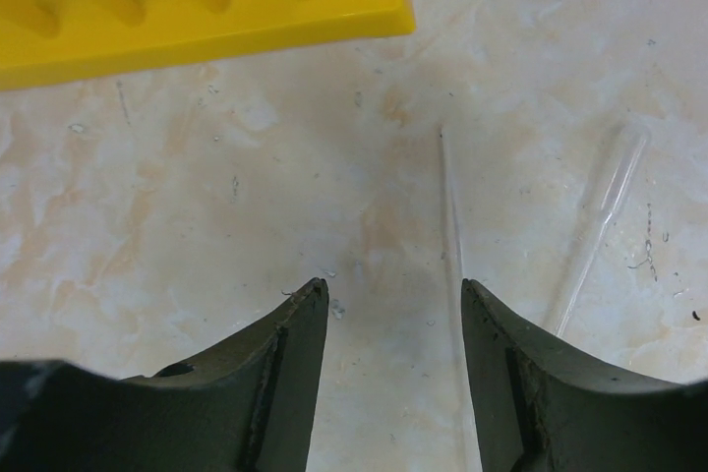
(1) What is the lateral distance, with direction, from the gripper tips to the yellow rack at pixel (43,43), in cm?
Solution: Around 13.2 cm left.
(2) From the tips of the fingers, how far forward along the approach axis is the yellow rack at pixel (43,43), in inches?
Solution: Roughly 3.0 in.
